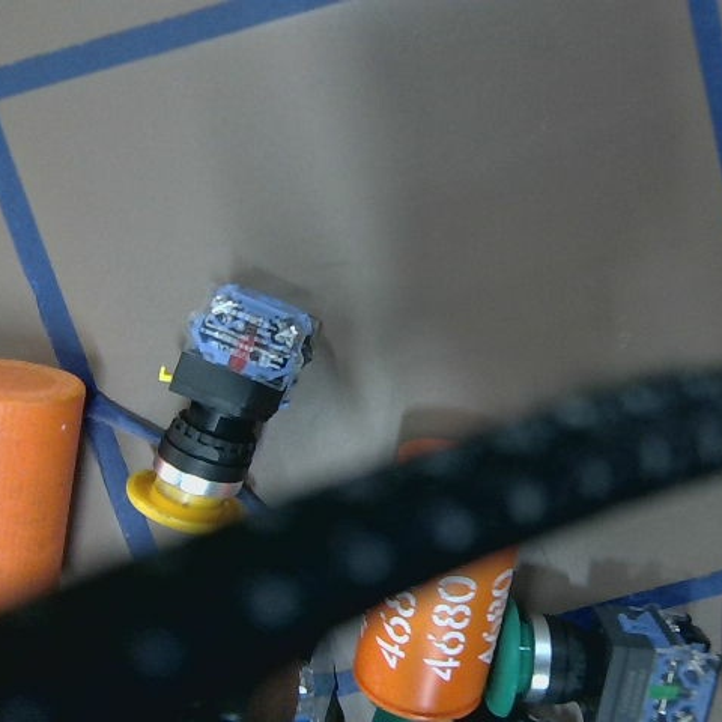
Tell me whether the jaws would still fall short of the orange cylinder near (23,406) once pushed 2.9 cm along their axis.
Yes
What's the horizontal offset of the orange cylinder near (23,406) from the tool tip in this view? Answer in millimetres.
140 mm to the left, more or less.
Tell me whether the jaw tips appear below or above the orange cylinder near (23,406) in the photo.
The jaw tips appear below the orange cylinder near (23,406) in the photo.
